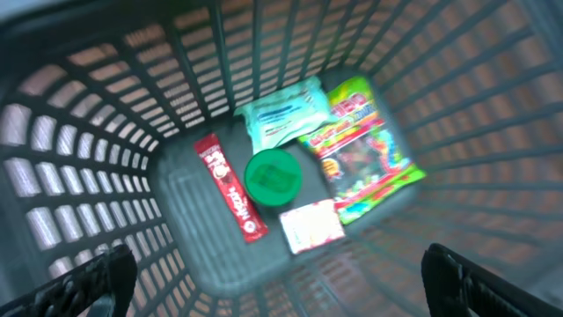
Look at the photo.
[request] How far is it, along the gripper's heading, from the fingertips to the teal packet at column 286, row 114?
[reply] 306 millimetres.
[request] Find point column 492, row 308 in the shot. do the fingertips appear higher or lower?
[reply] Higher.
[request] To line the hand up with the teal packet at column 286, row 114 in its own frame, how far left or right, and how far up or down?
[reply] Right by 5 millimetres, down by 45 millimetres.
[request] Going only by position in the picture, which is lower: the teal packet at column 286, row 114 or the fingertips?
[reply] The fingertips.
